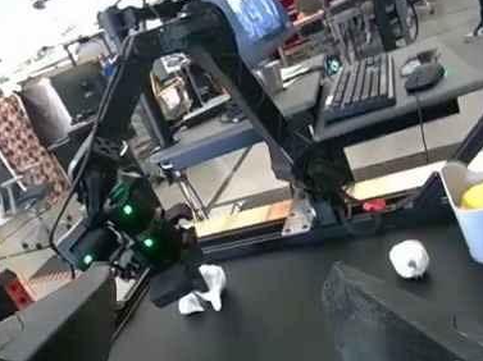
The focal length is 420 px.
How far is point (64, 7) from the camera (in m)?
4.967
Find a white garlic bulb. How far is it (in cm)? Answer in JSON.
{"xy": [406, 255], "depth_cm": 51.0}
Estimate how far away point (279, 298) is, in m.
0.597
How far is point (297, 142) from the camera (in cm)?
63.1
